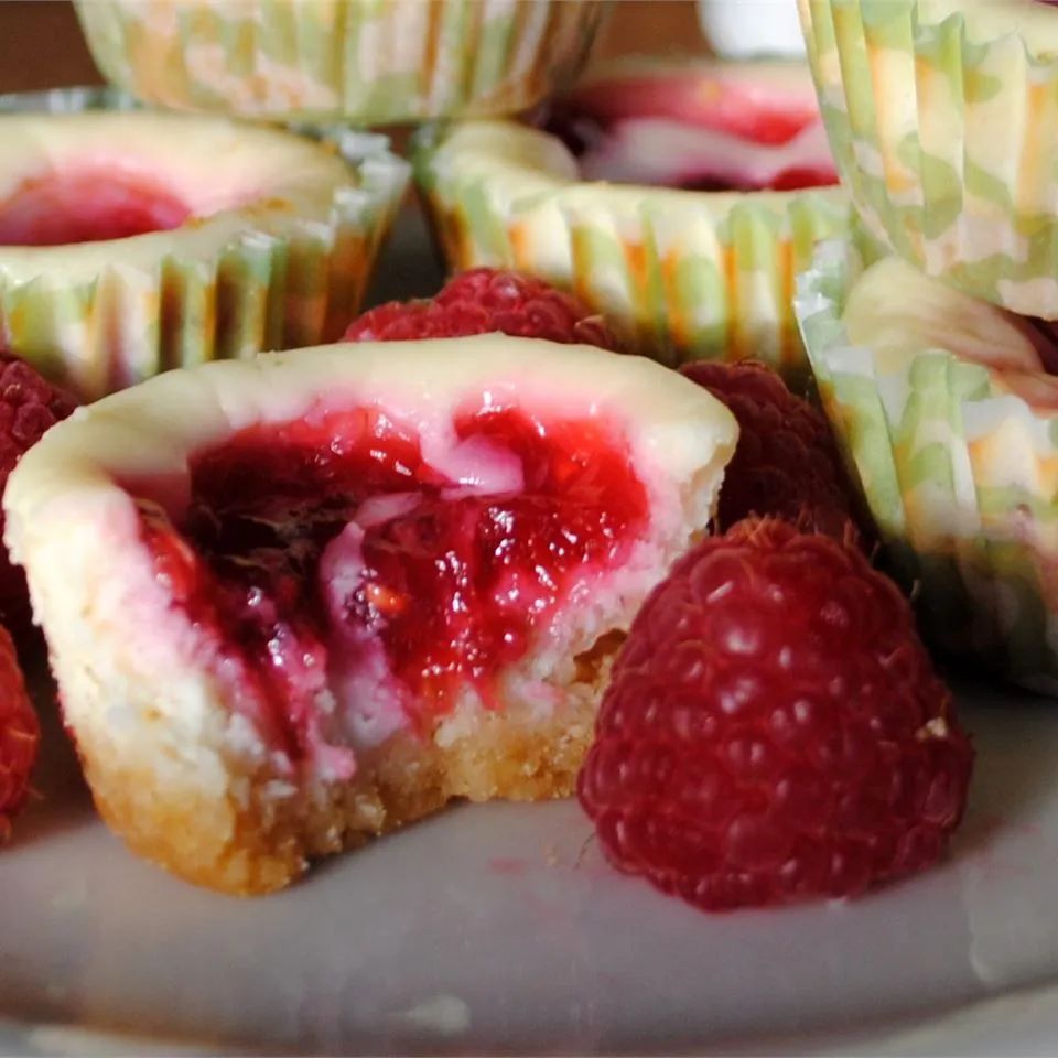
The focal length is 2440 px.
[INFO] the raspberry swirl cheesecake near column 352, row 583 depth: 157 mm.
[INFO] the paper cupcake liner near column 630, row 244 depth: 206 mm.
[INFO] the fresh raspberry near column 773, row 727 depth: 143 mm.
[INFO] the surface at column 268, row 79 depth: 223 mm.
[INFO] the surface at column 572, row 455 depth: 164 mm.
